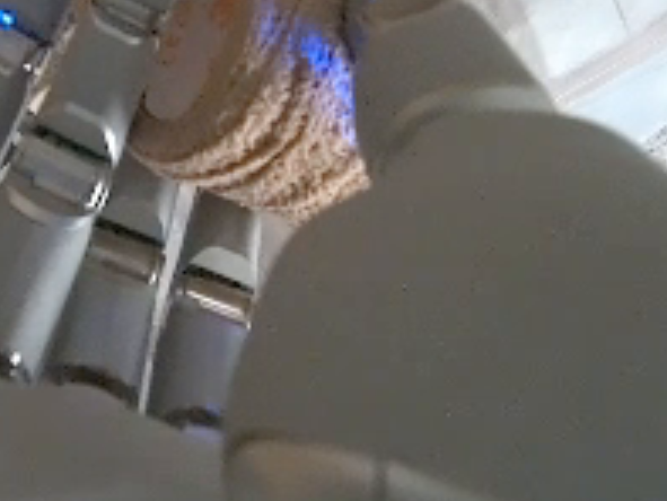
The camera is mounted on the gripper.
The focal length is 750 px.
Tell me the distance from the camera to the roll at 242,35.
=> approximately 11.6 cm
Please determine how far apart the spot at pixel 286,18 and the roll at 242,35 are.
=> approximately 0.7 cm
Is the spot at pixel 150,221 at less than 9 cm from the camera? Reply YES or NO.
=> NO
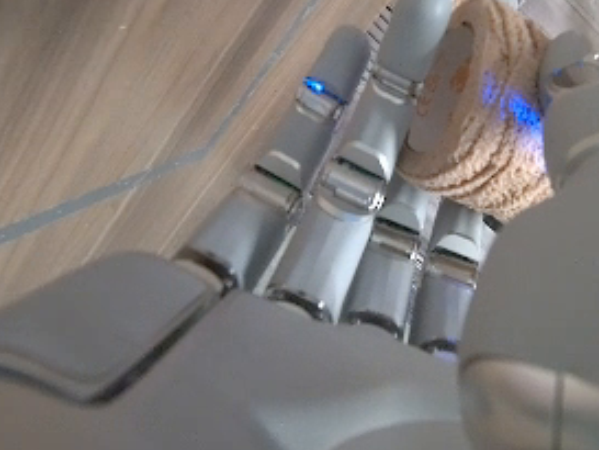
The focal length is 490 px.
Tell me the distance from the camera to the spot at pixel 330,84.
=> approximately 13.5 cm
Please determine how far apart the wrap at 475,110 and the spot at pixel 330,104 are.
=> approximately 4.0 cm
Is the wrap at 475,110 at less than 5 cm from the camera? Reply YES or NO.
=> NO
